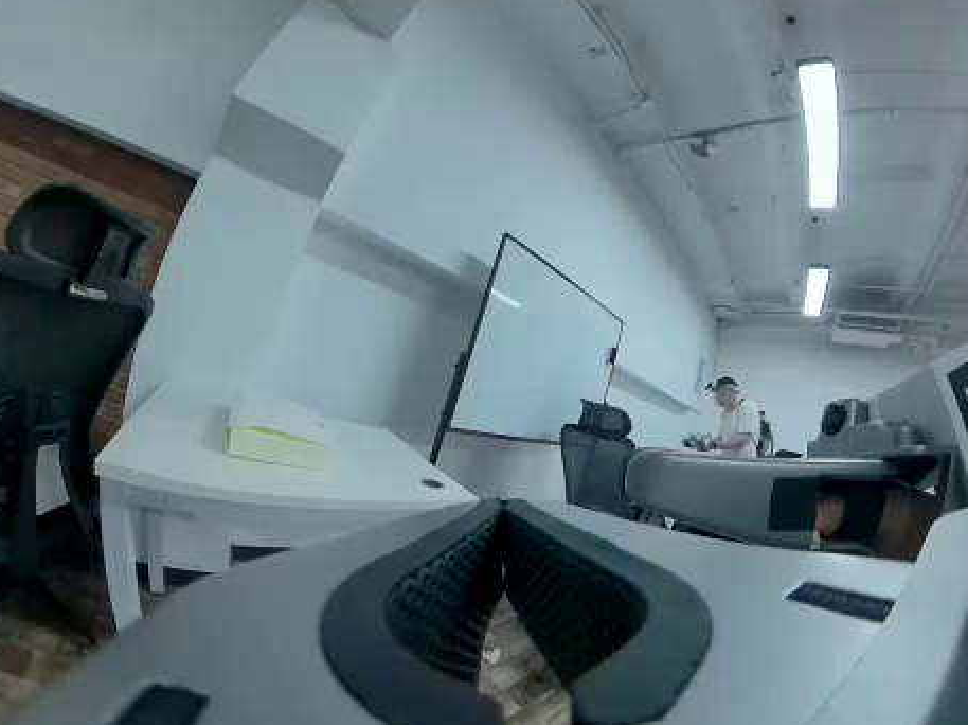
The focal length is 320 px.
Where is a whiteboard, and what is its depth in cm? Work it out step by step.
Location: (536, 348)
Edges: (518, 437), (563, 278)
Apparent size = √((563 - 518)² + (437 - 278)²) = 165 px
Real size ≈ 84.0 cm
Depth = focal length · real size / apparent size = 320 · 84.0 / 165 = 162.9 cm
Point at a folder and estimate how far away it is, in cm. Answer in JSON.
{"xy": [284, 437], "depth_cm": 57.8}
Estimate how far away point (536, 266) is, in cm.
149.0
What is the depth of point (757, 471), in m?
0.089
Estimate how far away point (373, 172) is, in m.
1.096
